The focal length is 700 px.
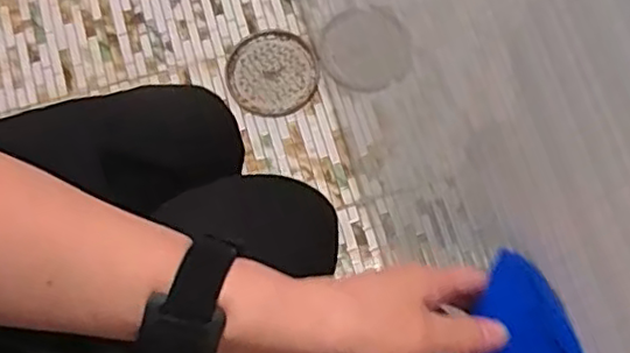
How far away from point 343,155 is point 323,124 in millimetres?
61

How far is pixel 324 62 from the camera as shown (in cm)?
116.2

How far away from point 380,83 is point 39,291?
2.888 feet

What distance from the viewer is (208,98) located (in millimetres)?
666

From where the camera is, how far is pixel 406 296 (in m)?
0.332

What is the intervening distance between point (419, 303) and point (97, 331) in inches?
6.01

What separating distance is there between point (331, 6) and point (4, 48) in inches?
21.41

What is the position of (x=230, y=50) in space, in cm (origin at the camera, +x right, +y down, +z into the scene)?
(-13.5, -20.2, 118.8)

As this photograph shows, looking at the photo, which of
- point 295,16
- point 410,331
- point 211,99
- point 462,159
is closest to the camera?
point 410,331

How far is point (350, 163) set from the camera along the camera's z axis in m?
1.106

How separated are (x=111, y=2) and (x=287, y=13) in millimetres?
300

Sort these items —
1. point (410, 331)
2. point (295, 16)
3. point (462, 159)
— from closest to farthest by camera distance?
point (410, 331) < point (462, 159) < point (295, 16)

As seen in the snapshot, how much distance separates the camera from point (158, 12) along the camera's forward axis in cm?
122.3

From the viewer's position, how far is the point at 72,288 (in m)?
0.314

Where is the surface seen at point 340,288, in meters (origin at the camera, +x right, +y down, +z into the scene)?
(0.012, 0.053, 0.327)

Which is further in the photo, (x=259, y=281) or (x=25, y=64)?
(x=25, y=64)

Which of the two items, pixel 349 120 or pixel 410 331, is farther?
pixel 349 120

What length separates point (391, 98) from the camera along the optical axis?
1130mm

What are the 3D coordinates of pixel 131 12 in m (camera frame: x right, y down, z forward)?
(-0.300, -0.267, 1.222)

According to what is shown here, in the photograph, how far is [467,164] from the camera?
1.073 metres

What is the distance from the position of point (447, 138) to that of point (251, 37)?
14.30 inches

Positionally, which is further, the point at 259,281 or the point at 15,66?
the point at 15,66

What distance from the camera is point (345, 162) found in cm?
110.6
